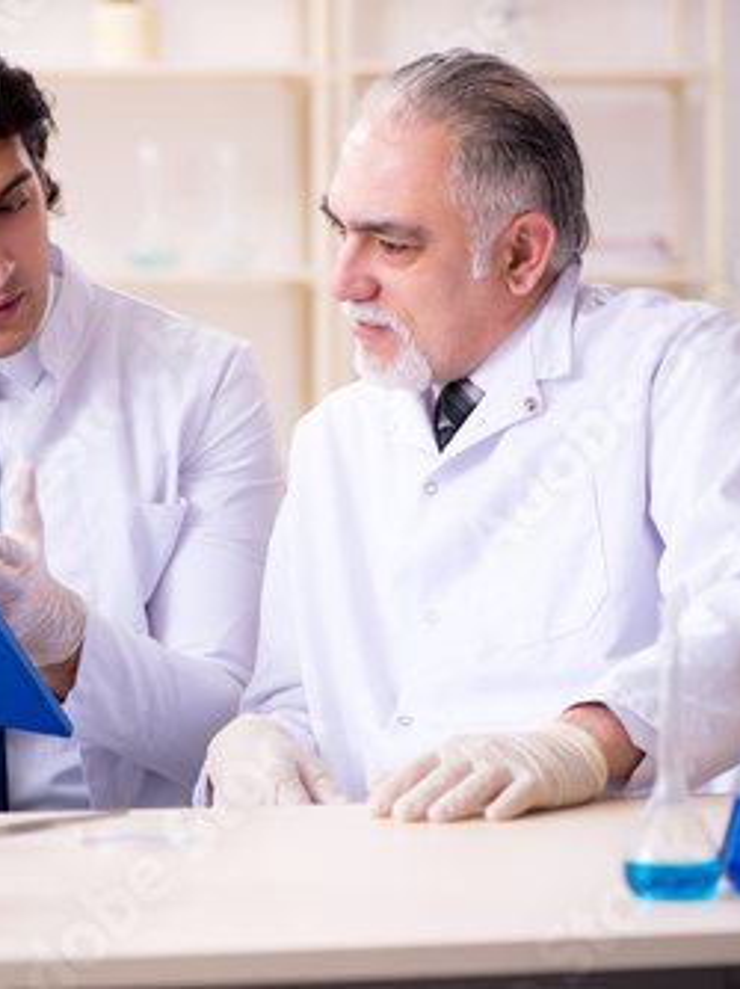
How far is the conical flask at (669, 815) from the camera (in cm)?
158.3
